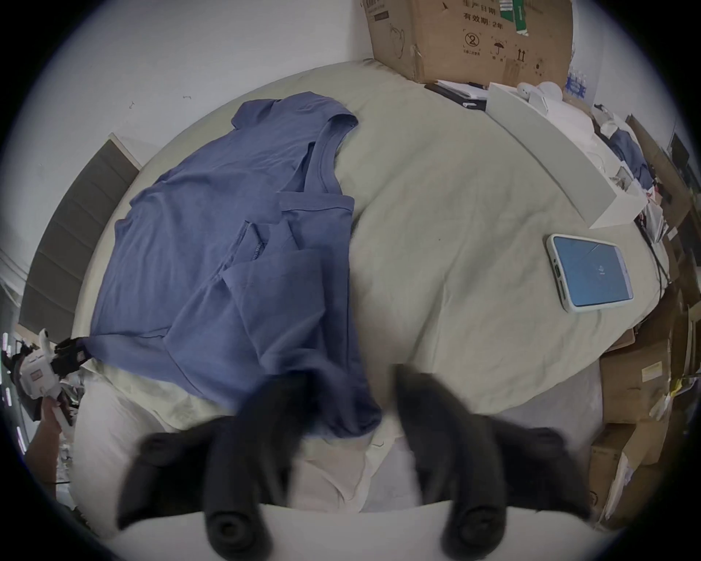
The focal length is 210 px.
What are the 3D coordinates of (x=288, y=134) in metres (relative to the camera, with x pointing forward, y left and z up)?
(0.268, 0.097, 0.231)

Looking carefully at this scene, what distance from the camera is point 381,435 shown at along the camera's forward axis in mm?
112

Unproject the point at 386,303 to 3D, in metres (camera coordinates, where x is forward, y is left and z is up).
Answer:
(0.143, -0.025, -0.016)

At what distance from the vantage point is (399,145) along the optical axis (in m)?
0.211

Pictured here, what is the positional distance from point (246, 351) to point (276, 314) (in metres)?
0.042

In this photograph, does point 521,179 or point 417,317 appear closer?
point 417,317

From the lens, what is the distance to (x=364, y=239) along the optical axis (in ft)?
0.540

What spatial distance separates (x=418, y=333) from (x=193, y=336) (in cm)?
18.5

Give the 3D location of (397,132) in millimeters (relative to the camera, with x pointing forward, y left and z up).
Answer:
(225, -62, 196)

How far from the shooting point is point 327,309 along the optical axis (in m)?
0.135

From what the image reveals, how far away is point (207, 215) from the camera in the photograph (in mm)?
209

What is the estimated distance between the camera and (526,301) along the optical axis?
0.398 ft

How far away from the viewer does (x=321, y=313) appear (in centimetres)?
12.6

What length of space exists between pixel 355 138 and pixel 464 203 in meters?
0.166

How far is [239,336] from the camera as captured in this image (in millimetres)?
136

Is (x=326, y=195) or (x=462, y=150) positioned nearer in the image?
(x=326, y=195)

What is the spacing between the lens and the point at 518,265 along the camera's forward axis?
0.133 metres

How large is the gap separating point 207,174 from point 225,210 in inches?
4.30

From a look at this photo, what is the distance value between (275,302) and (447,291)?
0.381 feet

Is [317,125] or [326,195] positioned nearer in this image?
[326,195]

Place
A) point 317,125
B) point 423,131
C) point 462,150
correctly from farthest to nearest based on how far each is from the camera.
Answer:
1. point 317,125
2. point 423,131
3. point 462,150

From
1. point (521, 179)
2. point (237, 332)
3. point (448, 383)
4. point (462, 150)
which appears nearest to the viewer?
point (448, 383)

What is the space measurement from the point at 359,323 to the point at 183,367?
0.160 metres
